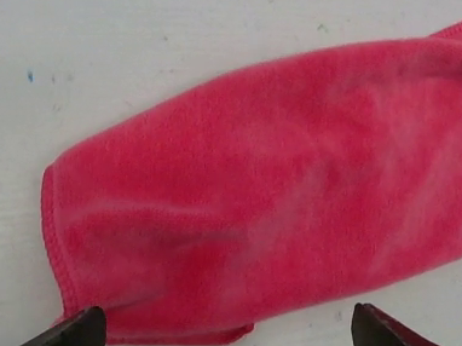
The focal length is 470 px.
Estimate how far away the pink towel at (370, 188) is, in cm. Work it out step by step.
True size ~ 12.9 cm
Endpoints: (320, 51), (403, 277)
Size in pixels = sqrt((403 - 320)**2 + (277 - 51)**2) = 241 px
Distance = focal length * true size / size in pixels = 470 * 12.9 / 241 = 25.2 cm
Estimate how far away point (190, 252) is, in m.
0.22
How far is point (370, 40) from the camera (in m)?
0.28
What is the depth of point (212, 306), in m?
0.23
